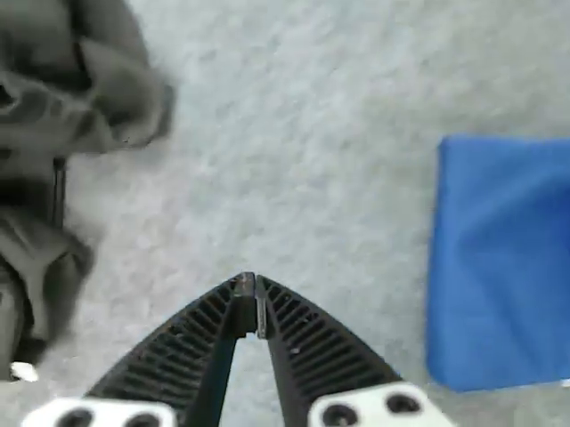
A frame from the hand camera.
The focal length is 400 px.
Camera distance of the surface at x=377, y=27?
Roughly 0.208 m.
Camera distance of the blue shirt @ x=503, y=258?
Roughly 0.225 m.
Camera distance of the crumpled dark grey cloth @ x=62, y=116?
Roughly 0.171 m.
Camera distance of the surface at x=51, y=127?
Roughly 0.174 m.
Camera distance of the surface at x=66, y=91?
Roughly 0.199 m.
